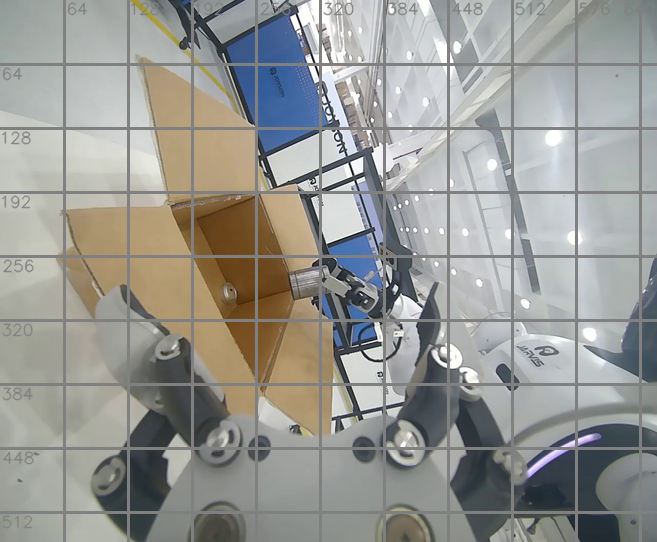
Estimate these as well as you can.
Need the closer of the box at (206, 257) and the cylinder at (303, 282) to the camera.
The cylinder.
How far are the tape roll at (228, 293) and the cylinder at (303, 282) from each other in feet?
~0.7 feet.
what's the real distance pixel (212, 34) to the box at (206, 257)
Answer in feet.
~10.6 feet.
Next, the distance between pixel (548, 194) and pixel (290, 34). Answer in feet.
~13.8 feet.
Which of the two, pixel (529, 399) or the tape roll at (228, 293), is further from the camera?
The tape roll at (228, 293).
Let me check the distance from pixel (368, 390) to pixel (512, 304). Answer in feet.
~11.2 feet.
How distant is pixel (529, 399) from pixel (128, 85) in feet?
~6.7 feet.
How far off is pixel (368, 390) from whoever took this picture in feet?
~11.4 feet.
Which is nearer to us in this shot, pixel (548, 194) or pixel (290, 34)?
Pixel (290, 34).
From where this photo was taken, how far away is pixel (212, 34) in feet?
~7.9 feet.
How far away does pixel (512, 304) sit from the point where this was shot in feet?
~15.0 feet.
